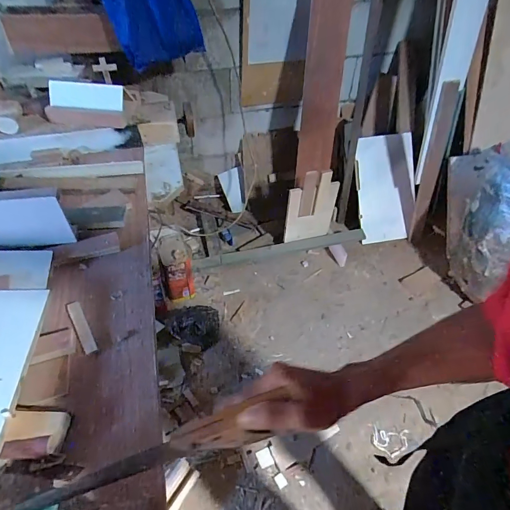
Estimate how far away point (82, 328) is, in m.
0.589
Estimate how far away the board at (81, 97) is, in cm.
91.0
